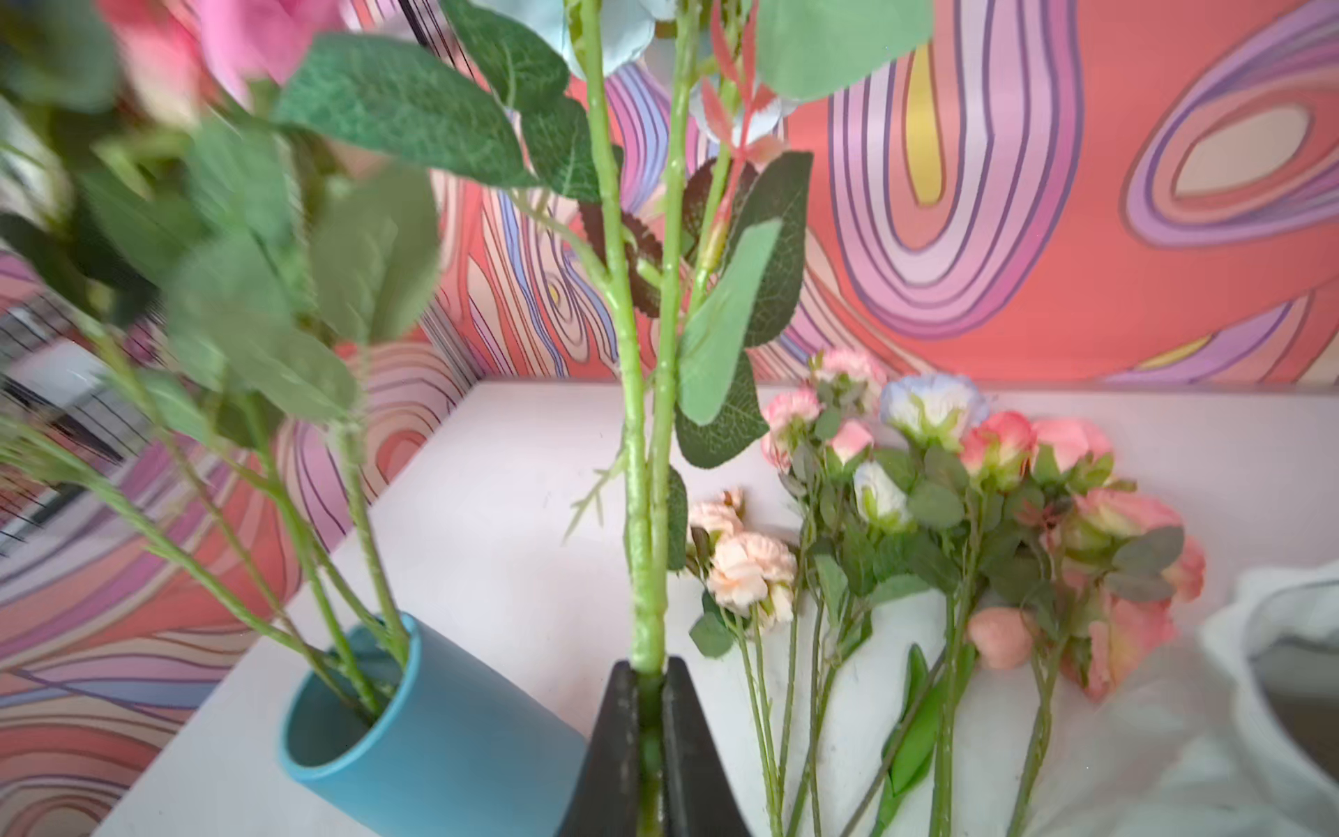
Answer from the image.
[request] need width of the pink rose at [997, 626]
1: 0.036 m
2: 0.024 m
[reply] 1: 0.036 m
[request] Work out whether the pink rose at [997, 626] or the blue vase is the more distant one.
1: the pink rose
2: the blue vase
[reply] 1: the pink rose
